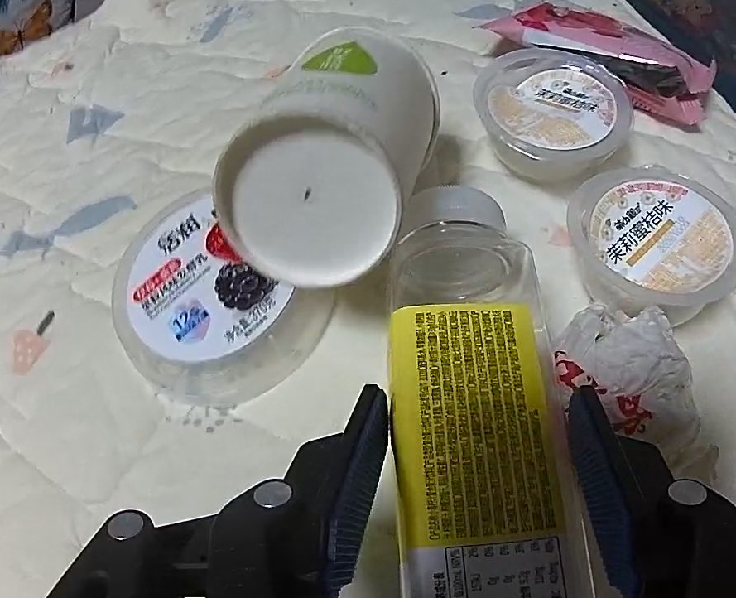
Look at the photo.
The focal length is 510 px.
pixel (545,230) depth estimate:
20.1 cm
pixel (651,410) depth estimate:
11.5 cm
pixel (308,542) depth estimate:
7.6 cm
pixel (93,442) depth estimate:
17.8 cm
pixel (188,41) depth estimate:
31.6 cm
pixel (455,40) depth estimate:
27.9 cm
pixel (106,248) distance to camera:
22.6 cm
